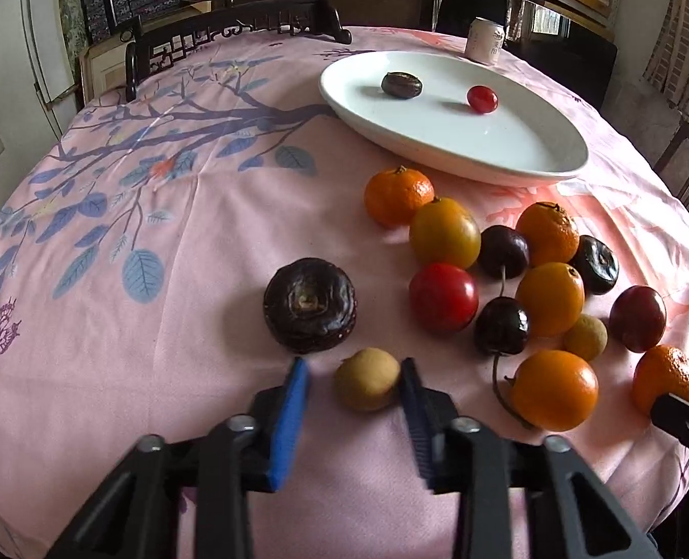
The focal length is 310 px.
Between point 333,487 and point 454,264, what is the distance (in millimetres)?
109

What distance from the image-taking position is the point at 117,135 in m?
0.26

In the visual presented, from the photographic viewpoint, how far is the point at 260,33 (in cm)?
45.9

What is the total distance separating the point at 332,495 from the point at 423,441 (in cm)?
4.7

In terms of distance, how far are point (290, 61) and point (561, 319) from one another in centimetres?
41.3

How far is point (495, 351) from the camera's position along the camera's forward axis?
0.12 meters

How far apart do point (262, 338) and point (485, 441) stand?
9.9 centimetres

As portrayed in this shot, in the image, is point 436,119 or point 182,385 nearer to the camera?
point 182,385

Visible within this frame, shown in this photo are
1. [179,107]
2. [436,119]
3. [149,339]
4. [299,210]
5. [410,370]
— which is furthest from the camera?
[179,107]

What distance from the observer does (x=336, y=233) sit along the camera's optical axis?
0.17 m

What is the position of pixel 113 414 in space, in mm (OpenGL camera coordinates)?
(-107, -61, -105)

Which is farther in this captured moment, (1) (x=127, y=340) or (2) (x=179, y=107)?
(2) (x=179, y=107)

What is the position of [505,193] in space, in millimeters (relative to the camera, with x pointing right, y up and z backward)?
(117, 64, -201)

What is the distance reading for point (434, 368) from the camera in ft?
0.41

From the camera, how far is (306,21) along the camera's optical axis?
0.44m

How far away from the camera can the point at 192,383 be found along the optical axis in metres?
0.12

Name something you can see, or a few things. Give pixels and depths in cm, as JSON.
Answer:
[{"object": "small tan round fruit", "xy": [366, 393], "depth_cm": 10.6}, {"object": "dark wrinkled fruit", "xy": [310, 312], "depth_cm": 12.2}]

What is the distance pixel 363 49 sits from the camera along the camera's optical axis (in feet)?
1.31
